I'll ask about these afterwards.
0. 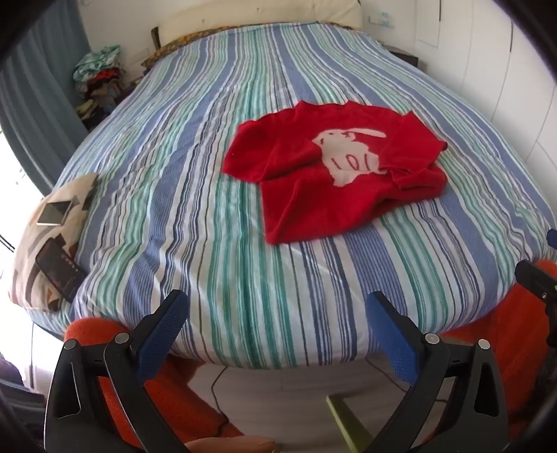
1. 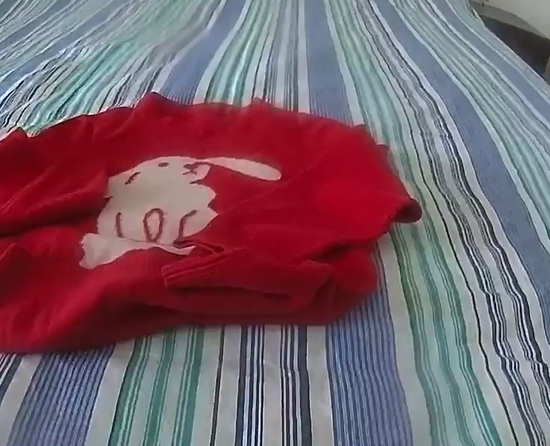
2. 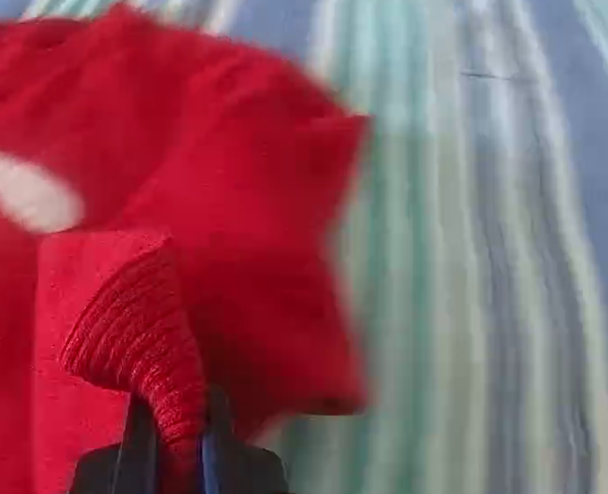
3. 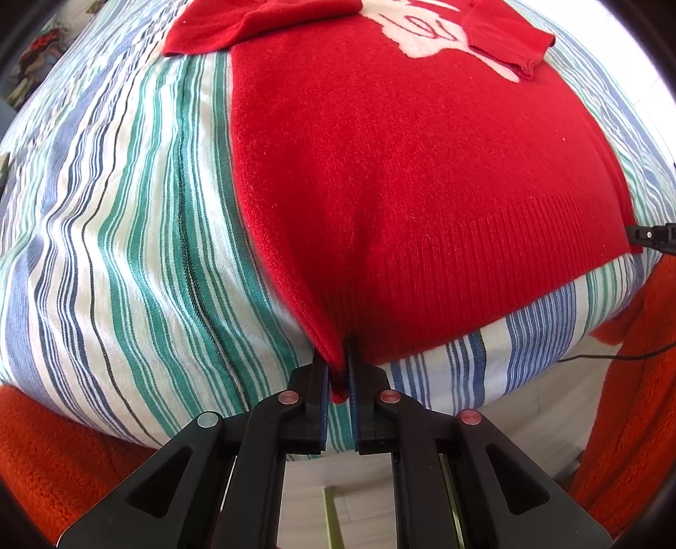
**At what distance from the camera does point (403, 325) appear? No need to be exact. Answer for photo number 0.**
It's roughly 7 centimeters from the lens.

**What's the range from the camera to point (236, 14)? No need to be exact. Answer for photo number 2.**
That's 29 centimeters.

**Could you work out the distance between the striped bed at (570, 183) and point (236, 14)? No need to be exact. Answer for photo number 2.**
Somewhere around 20 centimeters.

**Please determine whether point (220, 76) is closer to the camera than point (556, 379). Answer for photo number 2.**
No

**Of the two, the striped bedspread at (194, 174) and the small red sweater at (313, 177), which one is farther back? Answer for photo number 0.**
The striped bedspread is farther.

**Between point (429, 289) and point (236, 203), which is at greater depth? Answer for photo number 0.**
Point (236, 203).

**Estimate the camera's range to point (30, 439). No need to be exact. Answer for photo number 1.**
It's roughly 24 centimeters from the lens.

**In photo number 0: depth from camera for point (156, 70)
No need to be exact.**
Estimated at 97 centimeters.

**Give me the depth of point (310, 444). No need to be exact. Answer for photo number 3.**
Estimated at 6 centimeters.

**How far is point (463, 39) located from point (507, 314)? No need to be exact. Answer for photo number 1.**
I get 84 centimeters.

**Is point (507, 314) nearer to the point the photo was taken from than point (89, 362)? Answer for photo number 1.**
No

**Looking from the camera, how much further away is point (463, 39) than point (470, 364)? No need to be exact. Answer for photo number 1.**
Roughly 65 centimeters.

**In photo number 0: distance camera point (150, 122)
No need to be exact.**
Close to 56 centimeters.

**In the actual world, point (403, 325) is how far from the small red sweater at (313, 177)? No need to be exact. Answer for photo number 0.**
28 centimeters

